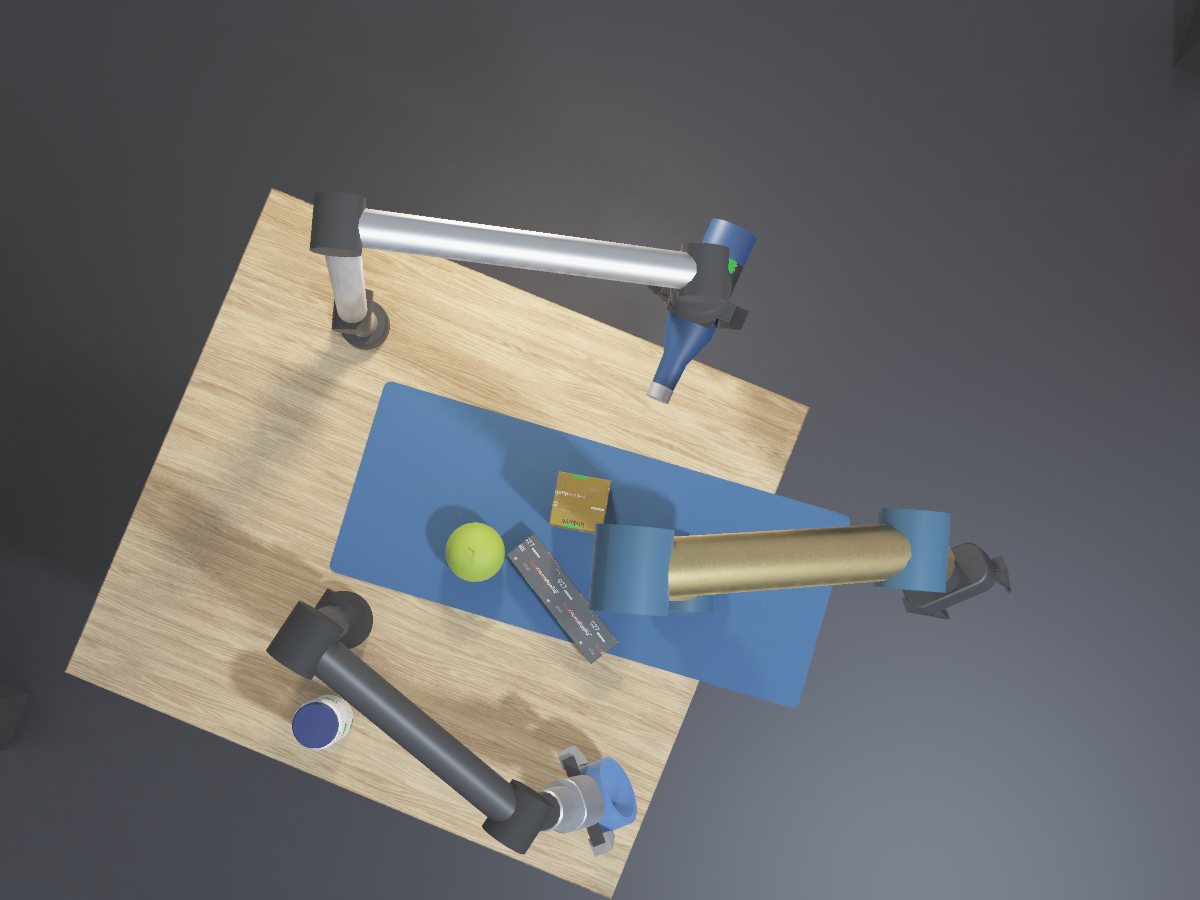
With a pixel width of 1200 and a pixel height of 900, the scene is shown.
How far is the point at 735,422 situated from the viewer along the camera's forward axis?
2673mm

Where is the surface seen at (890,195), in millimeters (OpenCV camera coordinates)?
(536, -470, 3487)

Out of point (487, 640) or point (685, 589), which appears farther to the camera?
point (487, 640)

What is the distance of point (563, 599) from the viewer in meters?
2.618

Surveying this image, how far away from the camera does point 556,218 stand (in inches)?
137.12

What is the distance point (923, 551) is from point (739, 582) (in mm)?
237

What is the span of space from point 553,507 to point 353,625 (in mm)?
310

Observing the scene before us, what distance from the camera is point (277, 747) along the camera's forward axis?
8.661 ft

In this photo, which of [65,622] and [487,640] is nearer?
[487,640]

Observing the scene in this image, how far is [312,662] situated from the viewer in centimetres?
214.6

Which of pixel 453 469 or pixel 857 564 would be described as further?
pixel 453 469

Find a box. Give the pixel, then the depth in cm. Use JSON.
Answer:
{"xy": [579, 502], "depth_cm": 253.6}

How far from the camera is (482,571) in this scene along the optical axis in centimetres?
259.1

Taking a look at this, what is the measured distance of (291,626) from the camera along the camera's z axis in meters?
2.144

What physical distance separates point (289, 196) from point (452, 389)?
1.187ft

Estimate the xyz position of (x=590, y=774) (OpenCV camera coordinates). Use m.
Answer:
(-0.013, 0.429, 2.501)

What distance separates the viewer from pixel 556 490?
2537 mm

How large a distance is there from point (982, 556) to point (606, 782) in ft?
2.122
